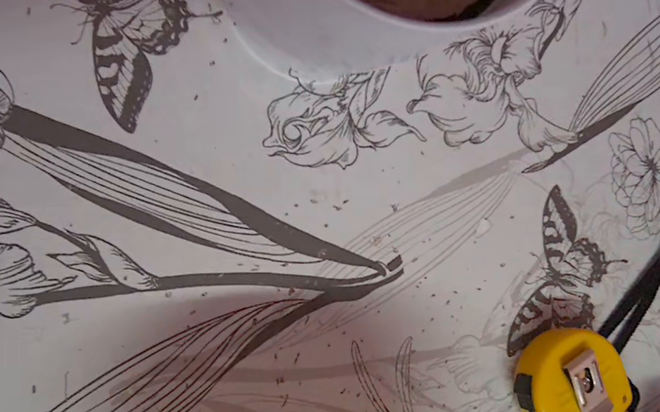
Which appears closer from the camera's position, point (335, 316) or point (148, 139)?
point (148, 139)

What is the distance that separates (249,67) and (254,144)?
0.108ft

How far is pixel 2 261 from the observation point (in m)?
0.235

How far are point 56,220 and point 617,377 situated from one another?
287mm

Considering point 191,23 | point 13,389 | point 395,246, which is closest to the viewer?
point 13,389

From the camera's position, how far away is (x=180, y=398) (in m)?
0.252

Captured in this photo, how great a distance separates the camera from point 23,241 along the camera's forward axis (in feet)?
0.781

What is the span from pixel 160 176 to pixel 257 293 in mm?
66

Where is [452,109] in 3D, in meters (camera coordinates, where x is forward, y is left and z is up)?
(0.302, -0.063, 0.045)

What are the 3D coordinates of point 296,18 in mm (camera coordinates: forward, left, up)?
(195, 12, 57)

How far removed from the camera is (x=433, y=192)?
296 millimetres

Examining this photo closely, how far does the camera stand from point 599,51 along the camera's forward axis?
331 millimetres

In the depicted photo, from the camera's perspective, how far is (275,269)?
269 millimetres

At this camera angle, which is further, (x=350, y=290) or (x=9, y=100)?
(x=350, y=290)

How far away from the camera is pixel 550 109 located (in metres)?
0.320

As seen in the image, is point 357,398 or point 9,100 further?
point 357,398

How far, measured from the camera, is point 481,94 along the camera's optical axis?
0.307 meters

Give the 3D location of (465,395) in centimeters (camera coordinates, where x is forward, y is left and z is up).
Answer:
(29.5, -7.2, -9.5)

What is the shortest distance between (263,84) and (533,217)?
0.159 metres

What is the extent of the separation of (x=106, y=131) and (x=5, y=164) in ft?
0.139

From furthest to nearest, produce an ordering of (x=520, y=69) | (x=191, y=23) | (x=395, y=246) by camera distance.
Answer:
(x=520, y=69) → (x=395, y=246) → (x=191, y=23)

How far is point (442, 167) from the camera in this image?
0.298 meters
